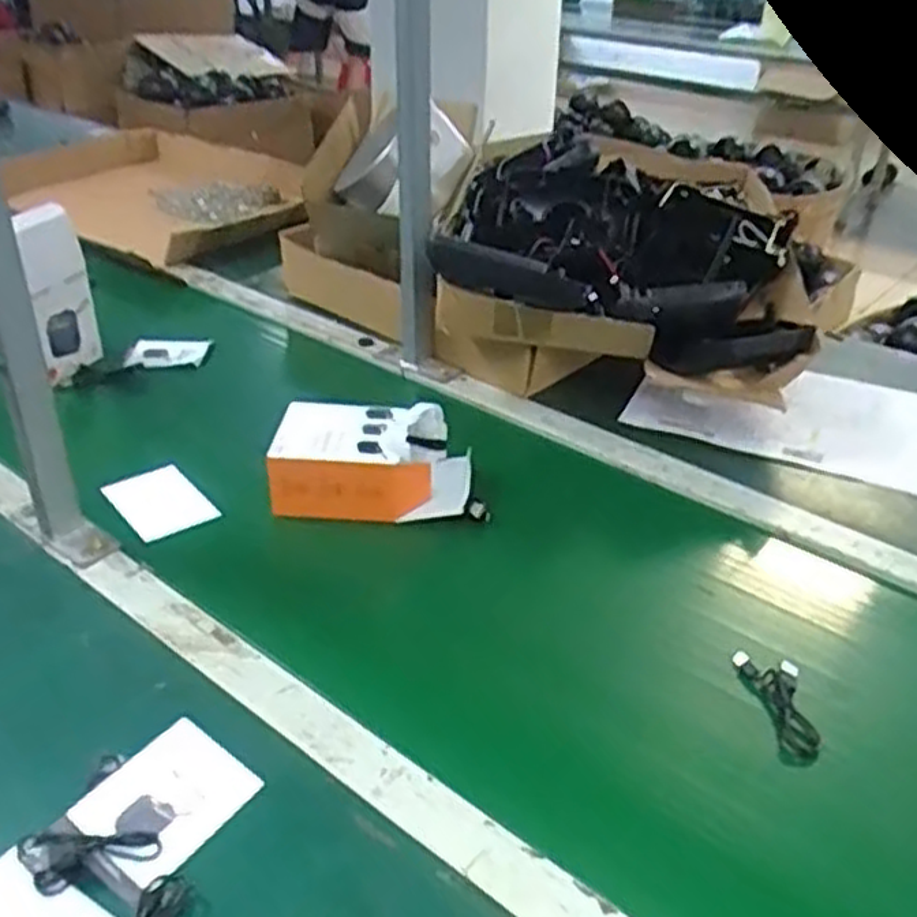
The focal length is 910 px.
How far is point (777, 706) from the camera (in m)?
0.631
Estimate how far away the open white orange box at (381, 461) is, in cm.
82.4
